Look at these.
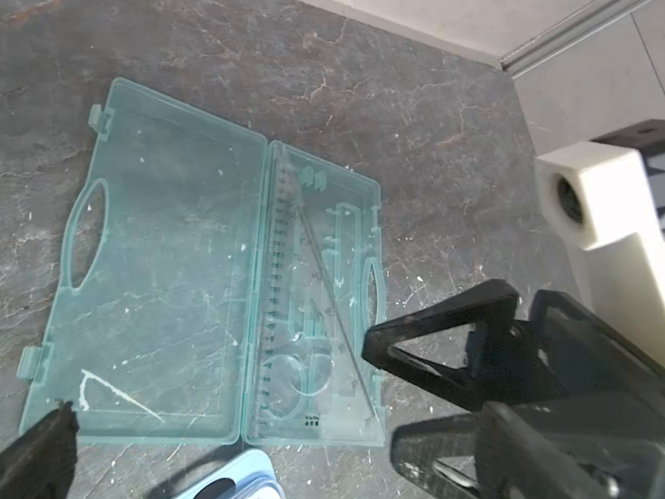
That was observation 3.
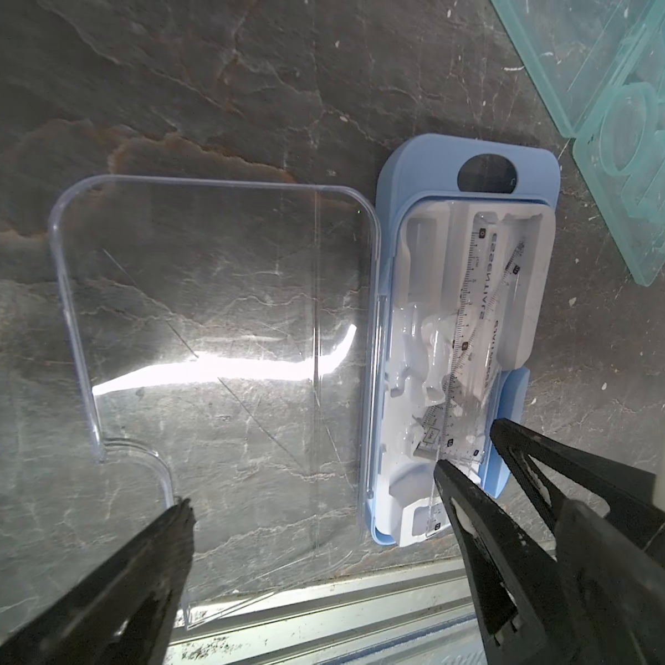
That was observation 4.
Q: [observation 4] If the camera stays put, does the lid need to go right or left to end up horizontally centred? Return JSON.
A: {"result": "right"}
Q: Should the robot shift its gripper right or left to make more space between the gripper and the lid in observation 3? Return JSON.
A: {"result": "right"}
